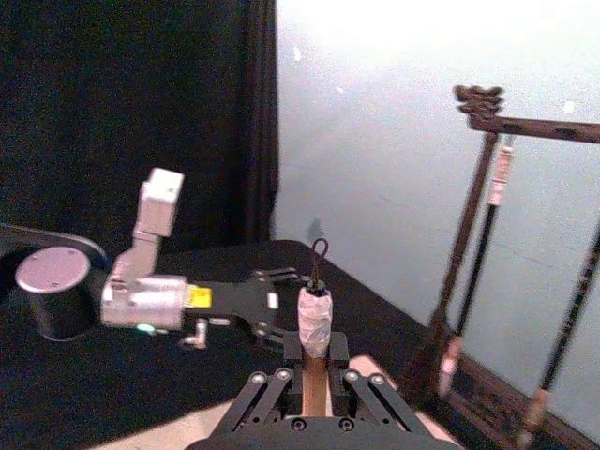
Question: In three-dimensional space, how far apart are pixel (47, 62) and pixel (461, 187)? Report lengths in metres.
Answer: About 0.806 metres.

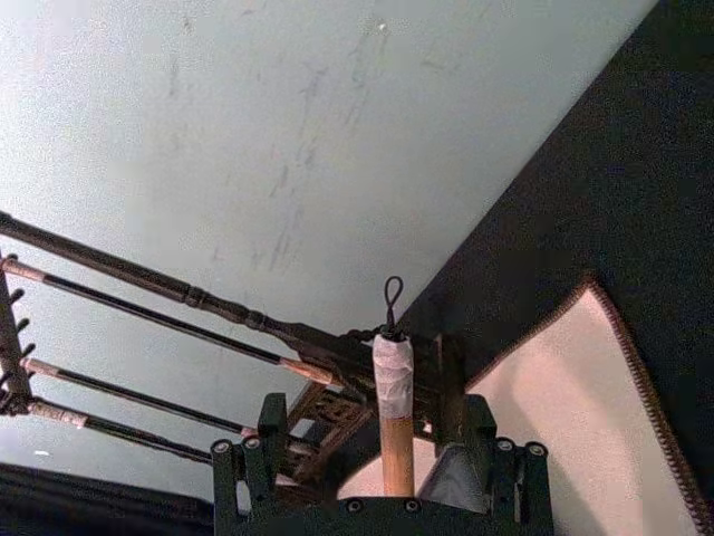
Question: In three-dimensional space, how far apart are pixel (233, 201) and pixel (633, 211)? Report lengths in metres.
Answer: About 0.327 metres.

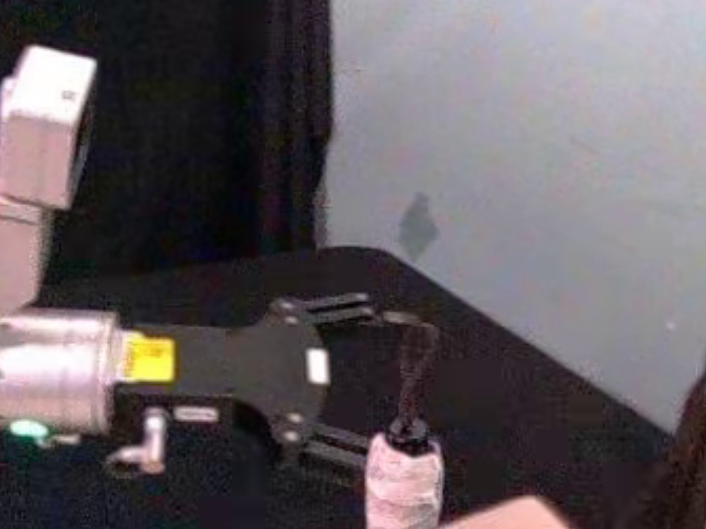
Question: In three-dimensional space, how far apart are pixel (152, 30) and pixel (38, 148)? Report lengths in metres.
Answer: About 0.678 metres.

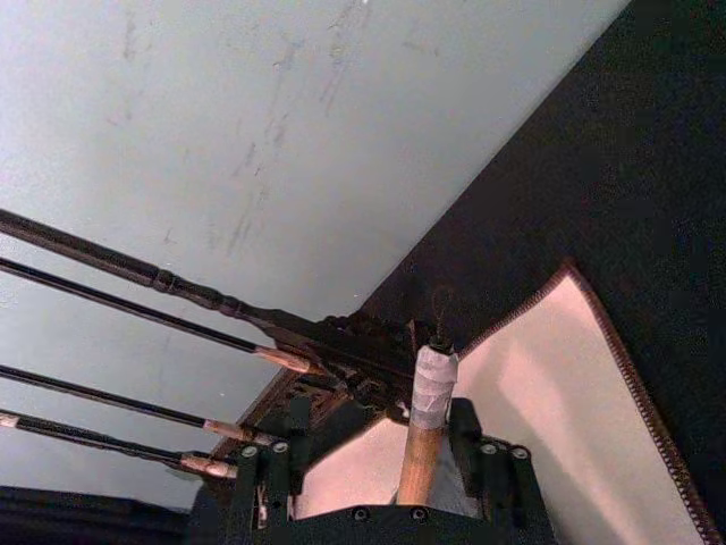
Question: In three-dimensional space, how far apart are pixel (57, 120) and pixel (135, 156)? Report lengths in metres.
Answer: About 0.061 metres.

